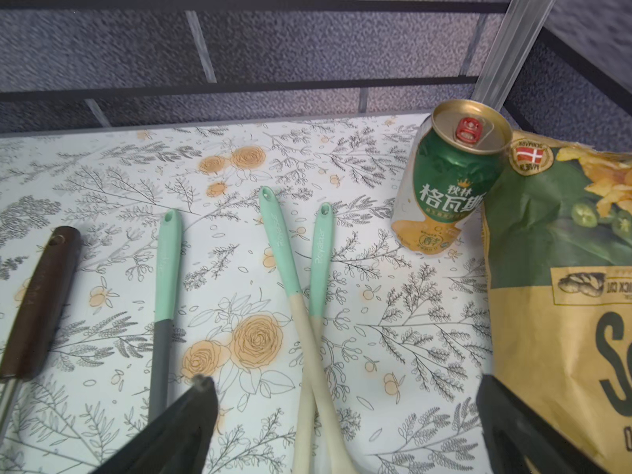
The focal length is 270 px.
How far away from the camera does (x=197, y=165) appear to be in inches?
12.67

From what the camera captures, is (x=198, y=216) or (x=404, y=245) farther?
(x=198, y=216)

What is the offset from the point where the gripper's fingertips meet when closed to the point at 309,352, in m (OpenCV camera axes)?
(-0.015, 0.027, 0.098)

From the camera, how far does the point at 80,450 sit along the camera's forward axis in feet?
0.600

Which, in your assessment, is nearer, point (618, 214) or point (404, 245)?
point (618, 214)

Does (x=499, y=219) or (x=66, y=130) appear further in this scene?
(x=66, y=130)

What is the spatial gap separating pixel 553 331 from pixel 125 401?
28.6 centimetres

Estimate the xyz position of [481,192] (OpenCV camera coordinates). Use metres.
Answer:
(0.119, -0.030, 0.178)

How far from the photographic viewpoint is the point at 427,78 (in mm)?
391

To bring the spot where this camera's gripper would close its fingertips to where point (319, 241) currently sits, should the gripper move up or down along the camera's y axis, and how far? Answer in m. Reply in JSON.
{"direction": "up", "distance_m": 0.047}

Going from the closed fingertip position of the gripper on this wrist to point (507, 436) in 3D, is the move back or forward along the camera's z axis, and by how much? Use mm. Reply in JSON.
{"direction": "back", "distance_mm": 21}

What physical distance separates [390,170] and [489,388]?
10.42 inches

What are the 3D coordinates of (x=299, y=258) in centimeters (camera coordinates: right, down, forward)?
(-1.4, 1.9, 25.3)

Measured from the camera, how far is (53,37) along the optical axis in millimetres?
323

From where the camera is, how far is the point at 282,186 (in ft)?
0.992

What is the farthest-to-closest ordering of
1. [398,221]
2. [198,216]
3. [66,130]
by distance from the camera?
[66,130] > [198,216] > [398,221]

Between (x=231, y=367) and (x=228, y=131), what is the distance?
10.60 inches

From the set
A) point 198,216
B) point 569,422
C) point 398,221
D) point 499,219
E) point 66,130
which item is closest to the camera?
point 569,422

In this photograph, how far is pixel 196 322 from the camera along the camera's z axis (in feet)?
0.734

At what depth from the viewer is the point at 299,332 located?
0.200 meters

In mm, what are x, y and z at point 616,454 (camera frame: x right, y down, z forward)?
(170, 115, 131)

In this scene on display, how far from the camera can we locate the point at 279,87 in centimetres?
38.1

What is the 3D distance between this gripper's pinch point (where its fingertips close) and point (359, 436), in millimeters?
113

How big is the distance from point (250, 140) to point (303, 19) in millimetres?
149

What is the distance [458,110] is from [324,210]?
0.146 metres

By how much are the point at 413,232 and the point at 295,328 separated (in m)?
0.125

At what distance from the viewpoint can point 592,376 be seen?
13.9cm
